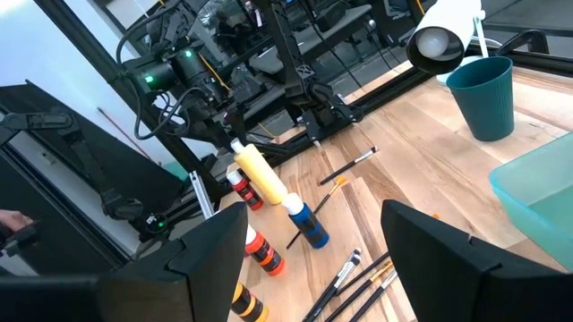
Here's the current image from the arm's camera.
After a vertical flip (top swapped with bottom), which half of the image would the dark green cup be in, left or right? right
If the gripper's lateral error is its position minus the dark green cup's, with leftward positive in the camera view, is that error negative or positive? positive
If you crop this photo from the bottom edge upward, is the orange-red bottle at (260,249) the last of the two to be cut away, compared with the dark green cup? no
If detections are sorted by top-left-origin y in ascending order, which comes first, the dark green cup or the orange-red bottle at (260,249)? the dark green cup
